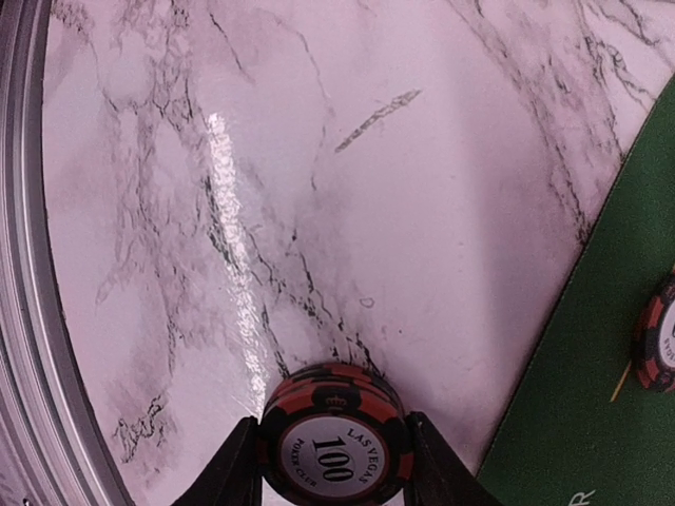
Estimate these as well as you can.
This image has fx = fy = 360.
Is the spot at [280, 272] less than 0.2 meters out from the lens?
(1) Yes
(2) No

(1)

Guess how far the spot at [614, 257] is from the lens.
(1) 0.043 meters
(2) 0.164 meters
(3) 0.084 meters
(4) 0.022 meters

(3)

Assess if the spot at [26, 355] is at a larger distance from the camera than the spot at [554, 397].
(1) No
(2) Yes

(2)

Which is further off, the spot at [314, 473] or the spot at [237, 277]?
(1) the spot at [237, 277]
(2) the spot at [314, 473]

(1)

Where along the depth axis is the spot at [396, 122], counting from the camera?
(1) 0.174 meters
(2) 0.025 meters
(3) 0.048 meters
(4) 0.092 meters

(4)

